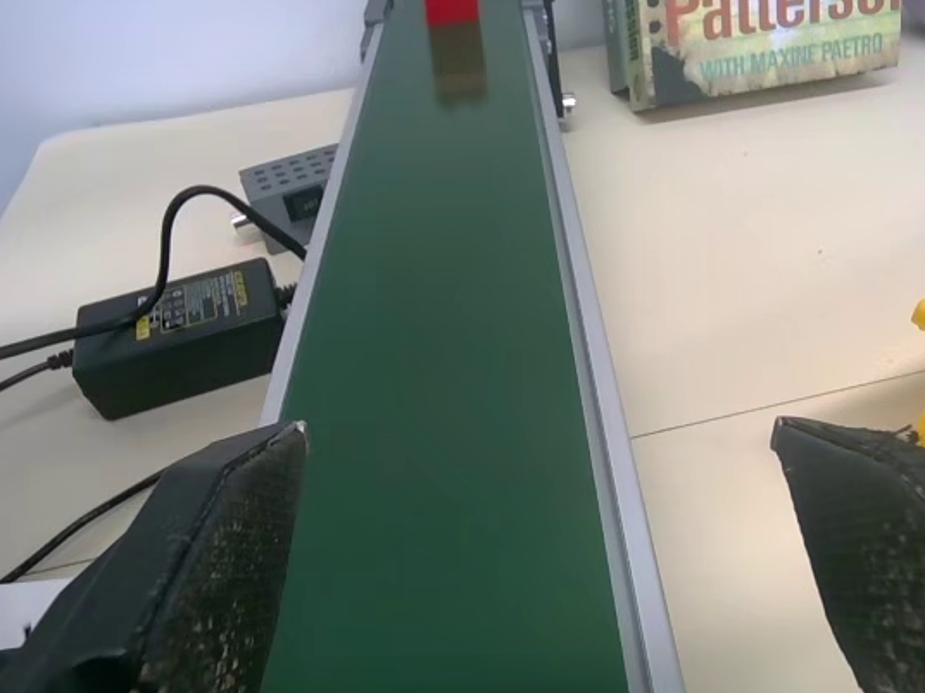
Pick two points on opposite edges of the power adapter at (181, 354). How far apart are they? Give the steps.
Real size ~ 4.9 cm
Endpoints: (164, 297), (194, 396)
Apparent size = sqrt((194 - 164)**2 + (396 - 297)**2) = 103 px
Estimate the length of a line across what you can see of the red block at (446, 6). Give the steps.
Real size ~ 3.1 cm
Endpoints: (427, 8), (477, 5)
Apparent size = sqrt((477 - 427)**2 + (8 - 5)**2) = 50 px
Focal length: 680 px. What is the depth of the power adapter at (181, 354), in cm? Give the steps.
Distance from the camera = focal length * real size / apparent size = 680 * 4.9 / 103 = 32.3 cm
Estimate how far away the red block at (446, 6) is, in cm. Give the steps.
Distance from the camera = focal length * real size / apparent size = 680 * 3.1 / 50 = 42.2 cm
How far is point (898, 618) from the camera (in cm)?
7.2
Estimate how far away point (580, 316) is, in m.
0.203
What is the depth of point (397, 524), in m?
0.155
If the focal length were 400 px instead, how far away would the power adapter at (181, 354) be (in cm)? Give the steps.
Distance from the camera = focal length * real size / apparent size = 400 * 4.9 / 103 = 19.0 cm
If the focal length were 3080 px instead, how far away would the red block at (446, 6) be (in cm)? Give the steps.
Distance from the camera = focal length * real size / apparent size = 3080 * 3.1 / 50 = 191.0 cm
